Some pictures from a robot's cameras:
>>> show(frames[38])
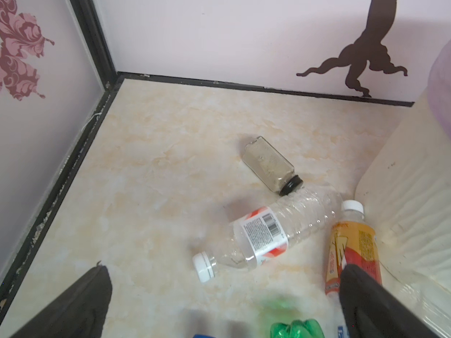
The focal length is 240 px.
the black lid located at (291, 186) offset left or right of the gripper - Right: 0.109 meters
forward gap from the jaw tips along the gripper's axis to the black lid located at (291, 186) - 0.249 meters
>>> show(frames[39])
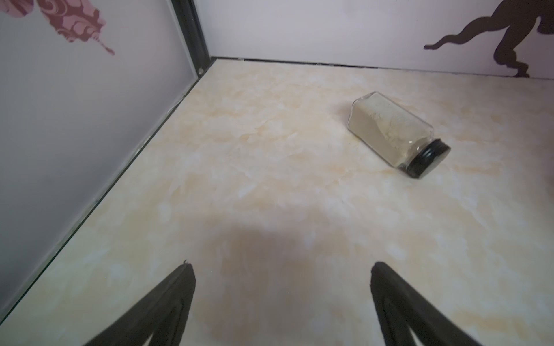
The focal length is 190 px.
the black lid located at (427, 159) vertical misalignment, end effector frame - Up: 0.009 meters
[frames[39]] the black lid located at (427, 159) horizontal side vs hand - Right
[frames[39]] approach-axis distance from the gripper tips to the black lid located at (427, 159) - 0.110 meters
